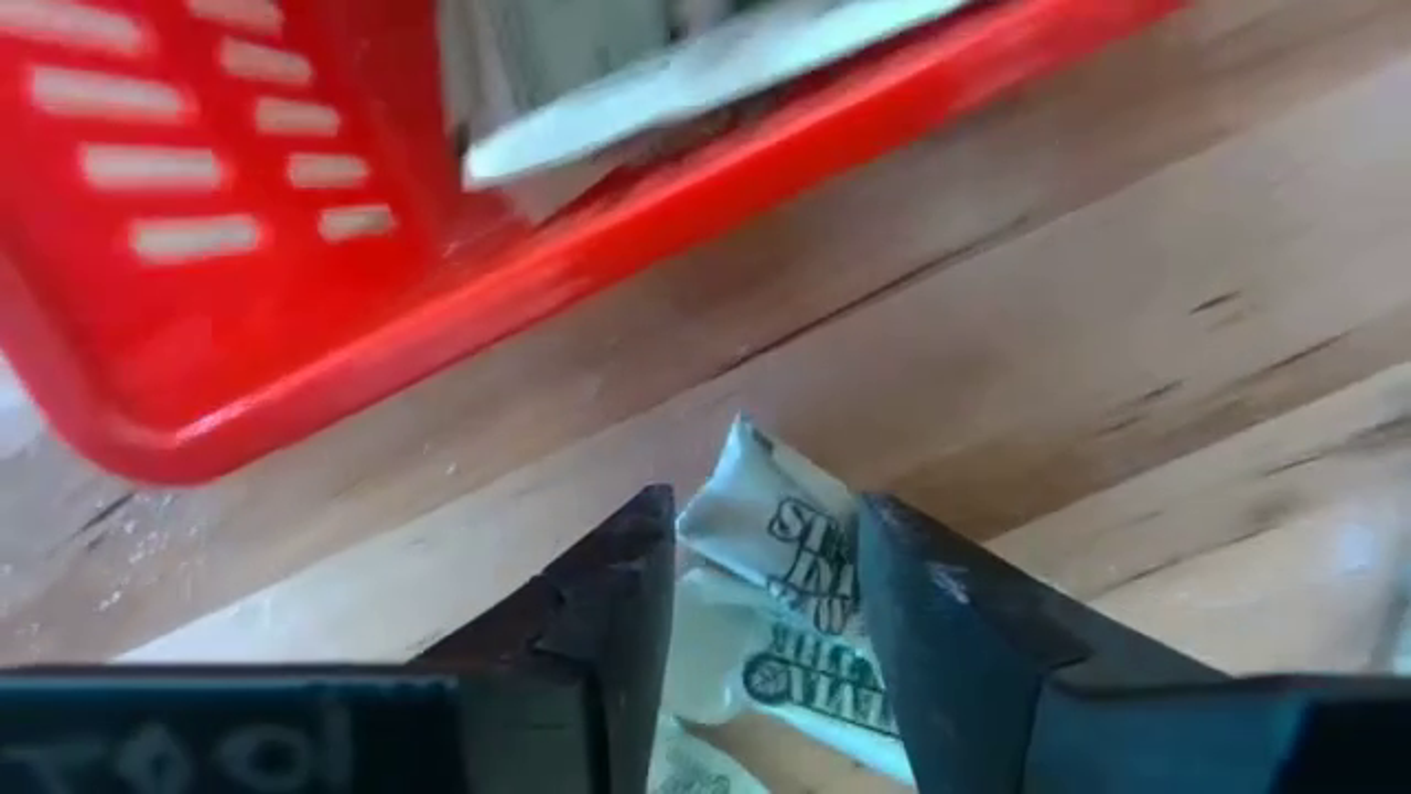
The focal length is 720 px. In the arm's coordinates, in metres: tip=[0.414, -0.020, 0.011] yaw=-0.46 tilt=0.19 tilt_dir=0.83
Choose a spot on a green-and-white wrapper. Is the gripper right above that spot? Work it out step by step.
Green-and-white wrapper: pixel (777, 578)
Where the gripper would land: (776, 528)
Offset right in the image ≈ 0.000 m
Offset up in the image ≈ -0.008 m
Image right, in the arm's axes = (cos(yaw), sin(yaw)) = (cos(-0.46), sin(-0.46)) = (0.896, -0.444)
Image up, in the arm's axes = (-sin(yaw), cos(yaw)) = (0.444, 0.896)
Move = offset right * image right + offset up * image up = 0.000 * (0.896, -0.444) + (-0.008) * (0.444, 0.896) = (-0.004, -0.007) m
Target = tip + move = (0.414, -0.020) + (-0.004, -0.007) = (0.410, -0.027) m
Distance to move = sqrt((-0.004)^2 + (-0.007)^2) = 0.008 m
Lined up (within 0.02 m)? 0.008 < 0.02, so yes
